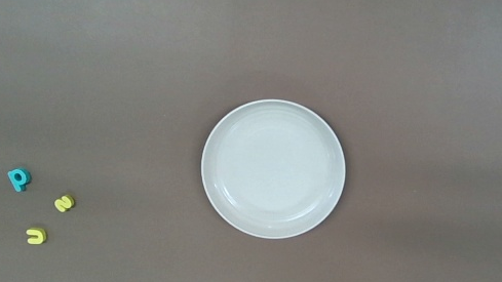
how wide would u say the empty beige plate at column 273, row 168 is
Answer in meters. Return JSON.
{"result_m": 0.200}
